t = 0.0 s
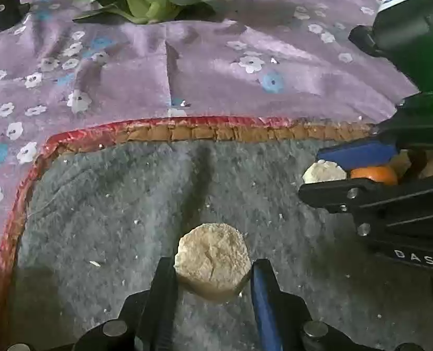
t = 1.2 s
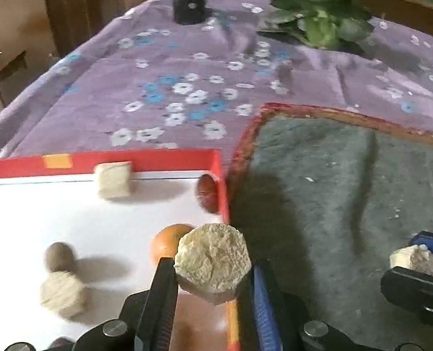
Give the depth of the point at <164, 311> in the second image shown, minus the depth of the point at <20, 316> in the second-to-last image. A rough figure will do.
-5 cm.
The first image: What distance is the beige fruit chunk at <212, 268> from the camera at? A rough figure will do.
~11 cm.
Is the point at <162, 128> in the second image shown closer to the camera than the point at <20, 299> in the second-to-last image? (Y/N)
N.
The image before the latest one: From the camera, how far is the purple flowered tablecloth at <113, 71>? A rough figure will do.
~28 cm.
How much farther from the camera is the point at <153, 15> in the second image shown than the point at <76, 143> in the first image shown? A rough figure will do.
33 cm.
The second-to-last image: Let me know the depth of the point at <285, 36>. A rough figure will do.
~35 cm.
